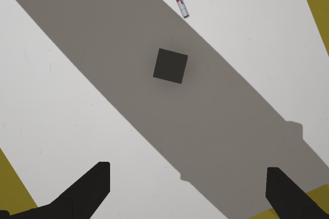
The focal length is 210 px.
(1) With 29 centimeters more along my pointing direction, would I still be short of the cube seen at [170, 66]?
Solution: No
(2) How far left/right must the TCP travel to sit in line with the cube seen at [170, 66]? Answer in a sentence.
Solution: I need to move sideways to line up with the cube seen at [170, 66], and the move is 3.1 centimeters left.
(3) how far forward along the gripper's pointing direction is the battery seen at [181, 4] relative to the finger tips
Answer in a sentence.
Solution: The approach depth from the fingertips to the battery seen at [181, 4] is about 25.4 centimeters.
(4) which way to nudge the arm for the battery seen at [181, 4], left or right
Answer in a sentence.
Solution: To reach the battery seen at [181, 4], the hand has to go left.
